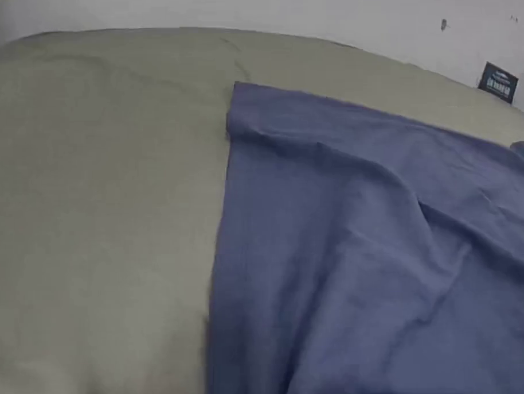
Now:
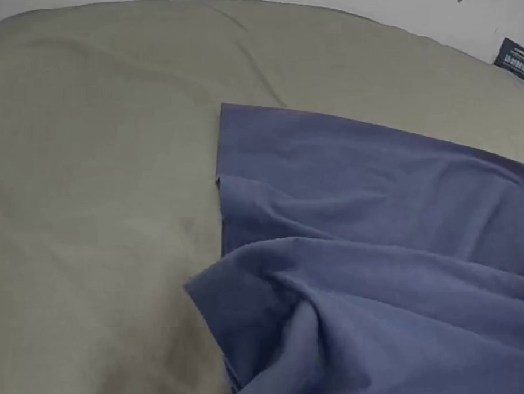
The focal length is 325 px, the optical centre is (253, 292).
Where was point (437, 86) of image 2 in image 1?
[414, 99]
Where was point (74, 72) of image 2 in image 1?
[92, 78]
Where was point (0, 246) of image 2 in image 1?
[25, 194]
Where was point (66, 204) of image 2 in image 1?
[85, 166]
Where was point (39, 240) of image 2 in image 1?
[60, 189]
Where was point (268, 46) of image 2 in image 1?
[262, 65]
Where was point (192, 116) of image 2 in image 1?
[194, 111]
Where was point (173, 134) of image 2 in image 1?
[178, 122]
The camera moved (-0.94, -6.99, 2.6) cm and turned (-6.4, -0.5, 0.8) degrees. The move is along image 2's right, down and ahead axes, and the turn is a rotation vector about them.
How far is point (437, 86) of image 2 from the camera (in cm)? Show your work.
Match in image 1: (414, 99)
Lens distortion: too large to triangulate
Depth ≈ 41.4 cm
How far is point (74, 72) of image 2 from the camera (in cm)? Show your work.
Match in image 1: (92, 78)
Lens distortion: too large to triangulate
Depth ≈ 31.6 cm
